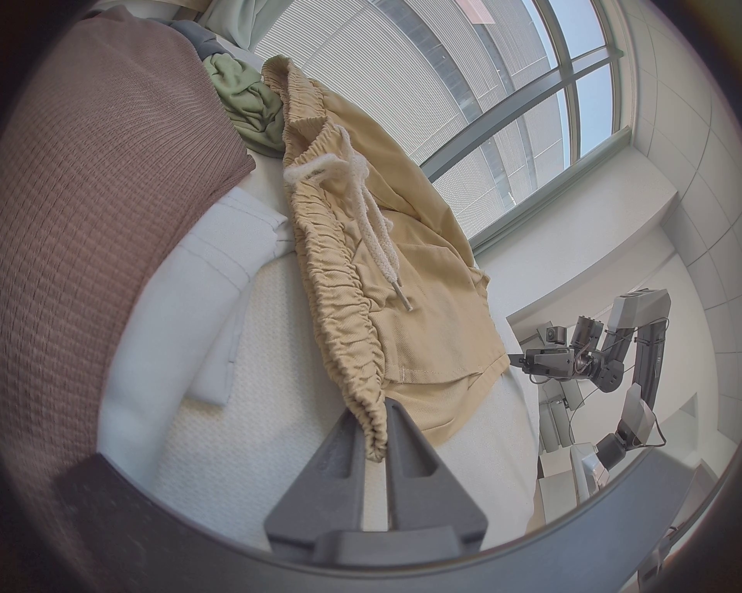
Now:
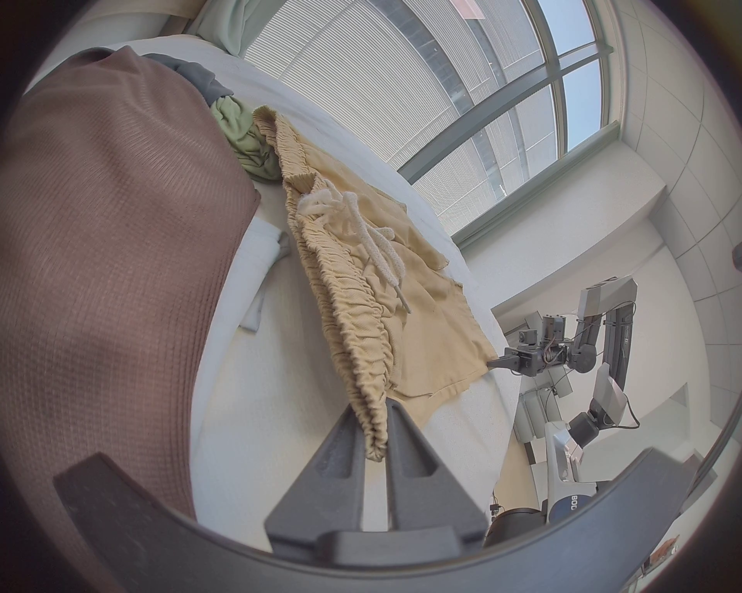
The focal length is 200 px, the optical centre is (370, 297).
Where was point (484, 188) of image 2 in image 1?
[492, 196]
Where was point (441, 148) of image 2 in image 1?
[451, 156]
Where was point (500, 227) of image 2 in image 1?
[510, 236]
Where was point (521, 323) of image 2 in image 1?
[533, 333]
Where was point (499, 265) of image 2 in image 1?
[509, 275]
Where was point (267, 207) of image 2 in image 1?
[265, 184]
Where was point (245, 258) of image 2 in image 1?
[204, 251]
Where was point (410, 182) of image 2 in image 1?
hidden
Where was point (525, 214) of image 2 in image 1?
[534, 222]
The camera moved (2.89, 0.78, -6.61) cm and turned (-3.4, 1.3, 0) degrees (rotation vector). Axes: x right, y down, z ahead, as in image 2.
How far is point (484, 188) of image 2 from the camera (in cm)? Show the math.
Match in image 1: (492, 196)
Lens distortion: too large to triangulate
Depth by eye ≈ 160.7 cm
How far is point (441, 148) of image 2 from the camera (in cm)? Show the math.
Match in image 1: (451, 156)
Lens distortion: too large to triangulate
Depth by eye ≈ 116.3 cm
